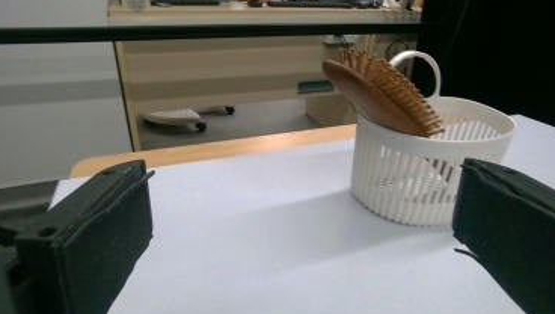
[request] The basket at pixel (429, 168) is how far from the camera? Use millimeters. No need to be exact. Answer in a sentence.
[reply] It's roughly 303 millimetres from the lens.
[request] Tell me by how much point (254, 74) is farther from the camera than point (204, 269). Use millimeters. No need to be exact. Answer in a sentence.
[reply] It's 1244 millimetres deeper.
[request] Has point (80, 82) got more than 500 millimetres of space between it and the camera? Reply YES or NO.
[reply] YES.
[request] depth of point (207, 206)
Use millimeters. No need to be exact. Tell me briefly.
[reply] Roughly 357 millimetres.
